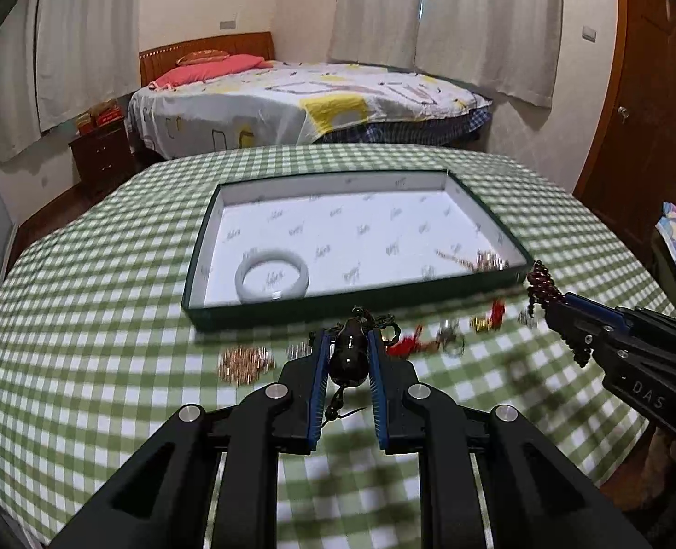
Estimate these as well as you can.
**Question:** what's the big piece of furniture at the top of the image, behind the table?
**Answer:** It's a bed with a wooden headboard and a patterned white and yellow cover.

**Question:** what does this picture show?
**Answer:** Two black robot grippers handling jewelry-like trinkets around a tray on a checkered tablecloth in a bedroom.

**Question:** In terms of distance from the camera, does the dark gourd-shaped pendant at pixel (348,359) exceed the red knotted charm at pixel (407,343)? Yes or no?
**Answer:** no

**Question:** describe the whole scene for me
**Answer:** A table with a green and white checkered cloth holds a dark-rimmed tray with a white patterned base, with a white ring and some small trinkets in it. More beads and charms lie on the cloth in front, where a black gripper has a dark, shiny pendant between its fingers, and part of another gripper holds dark beads at the right. Behind the table is a bedroom with a bed, curtains, a small wooden cabinet and a wooden door.

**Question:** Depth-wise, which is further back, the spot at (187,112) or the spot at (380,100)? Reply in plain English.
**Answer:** I'd go with the spot at (187,112).

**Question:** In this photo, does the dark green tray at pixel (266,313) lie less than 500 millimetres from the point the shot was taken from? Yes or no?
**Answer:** yes

